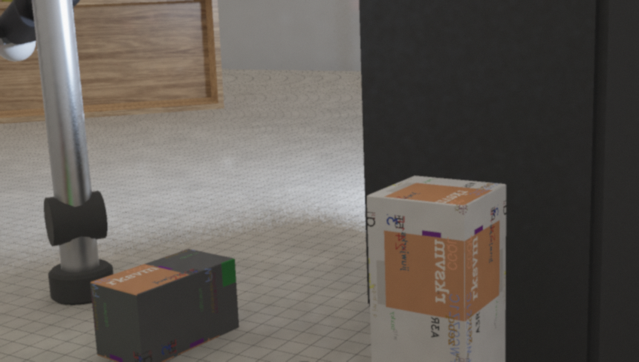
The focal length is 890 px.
sensor-to-box at 164,307 distance (meters) = 0.837
the point at 114,47 distance to camera (meters) = 2.721
front-most of the point at 524,15, the point at 185,308 = point at 524,15
distance from camera to the point at 584,7 (meters) = 0.635
